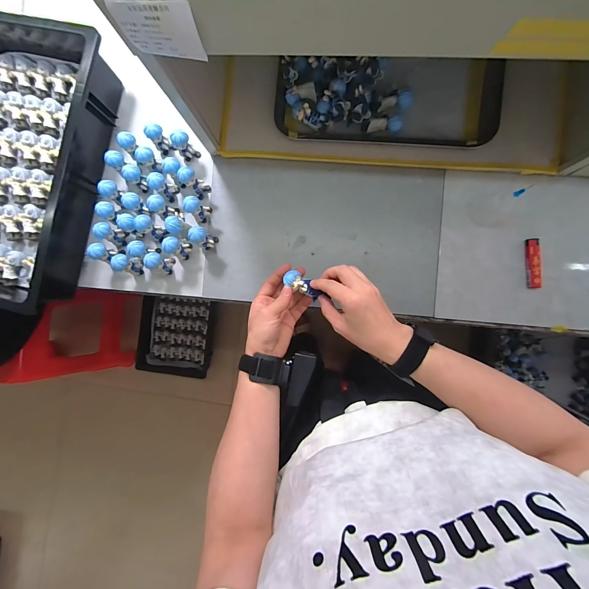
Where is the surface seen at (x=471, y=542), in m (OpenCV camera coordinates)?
(0.115, 0.162, 0.186)

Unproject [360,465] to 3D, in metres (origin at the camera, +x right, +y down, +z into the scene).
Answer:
(0.060, 0.157, 0.261)

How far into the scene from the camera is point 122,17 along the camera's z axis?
249mm

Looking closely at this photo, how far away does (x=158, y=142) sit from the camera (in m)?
0.47

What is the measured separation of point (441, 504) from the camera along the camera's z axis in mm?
212

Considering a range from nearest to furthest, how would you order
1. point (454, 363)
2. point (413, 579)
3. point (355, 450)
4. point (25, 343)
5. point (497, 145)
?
1. point (413, 579)
2. point (355, 450)
3. point (454, 363)
4. point (497, 145)
5. point (25, 343)

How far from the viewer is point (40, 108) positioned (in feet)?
1.65

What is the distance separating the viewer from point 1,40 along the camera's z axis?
1.661ft

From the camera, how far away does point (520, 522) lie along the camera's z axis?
18.5cm

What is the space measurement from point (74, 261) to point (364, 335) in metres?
0.54

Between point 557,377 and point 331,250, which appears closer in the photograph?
point 331,250

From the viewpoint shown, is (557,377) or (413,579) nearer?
(413,579)

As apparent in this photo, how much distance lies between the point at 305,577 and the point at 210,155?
0.57 metres

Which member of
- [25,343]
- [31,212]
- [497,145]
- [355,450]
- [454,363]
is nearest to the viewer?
[355,450]

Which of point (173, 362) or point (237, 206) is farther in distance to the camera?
point (173, 362)

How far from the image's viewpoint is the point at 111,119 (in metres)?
0.50

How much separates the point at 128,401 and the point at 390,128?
5.957 ft

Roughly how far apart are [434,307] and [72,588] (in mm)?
2176

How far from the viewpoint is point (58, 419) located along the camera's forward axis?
1.40 metres

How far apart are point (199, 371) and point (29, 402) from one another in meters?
0.84

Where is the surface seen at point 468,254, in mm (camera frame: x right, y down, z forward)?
(285, -66, 466)

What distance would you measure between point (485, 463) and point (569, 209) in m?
0.44

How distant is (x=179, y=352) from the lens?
1254 mm
